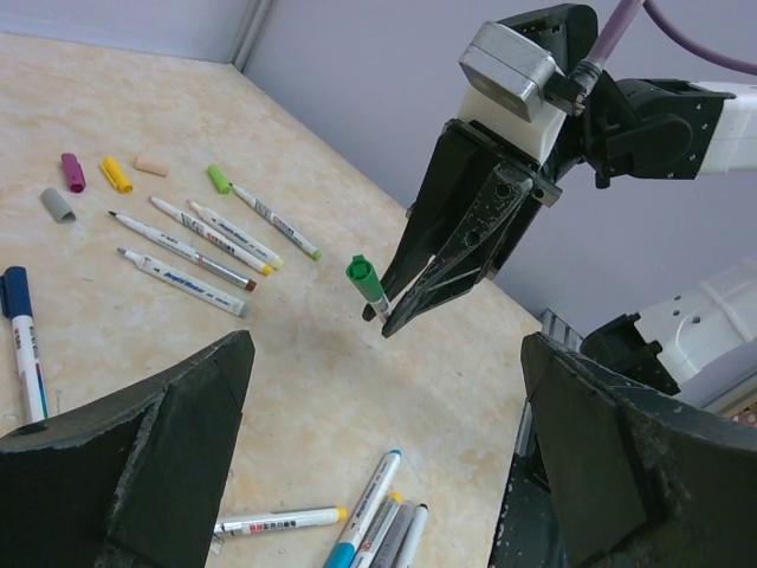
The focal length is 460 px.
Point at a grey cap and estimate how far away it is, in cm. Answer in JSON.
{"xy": [57, 206], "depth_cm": 35.4}
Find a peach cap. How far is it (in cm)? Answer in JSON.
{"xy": [150, 163], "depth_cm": 46.1}
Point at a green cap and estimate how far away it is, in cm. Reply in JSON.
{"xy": [219, 178], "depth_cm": 51.2}
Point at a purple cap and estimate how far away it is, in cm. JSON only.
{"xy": [72, 172], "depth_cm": 38.8}
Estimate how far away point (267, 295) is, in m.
0.431
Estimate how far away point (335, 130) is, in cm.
84.3
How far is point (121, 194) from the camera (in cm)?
41.6
